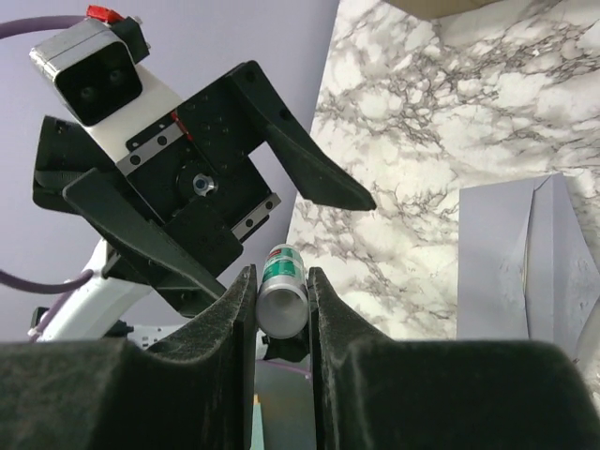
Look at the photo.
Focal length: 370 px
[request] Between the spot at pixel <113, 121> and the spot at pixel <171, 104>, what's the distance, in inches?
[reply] 1.4 in
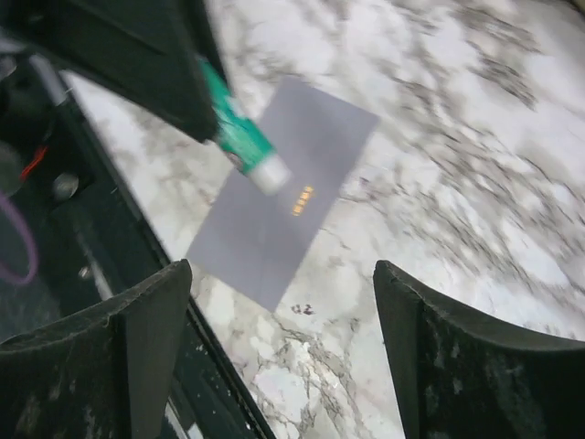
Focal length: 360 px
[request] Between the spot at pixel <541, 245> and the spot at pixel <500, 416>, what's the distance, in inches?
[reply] 12.5 in
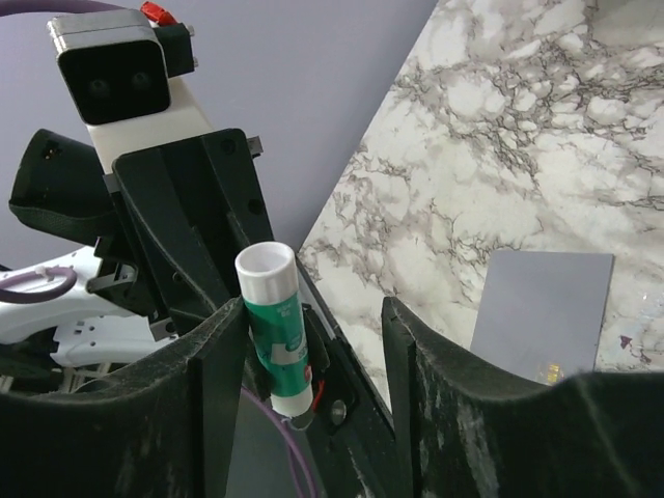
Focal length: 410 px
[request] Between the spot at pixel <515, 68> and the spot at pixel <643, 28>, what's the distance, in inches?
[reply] 5.0 in
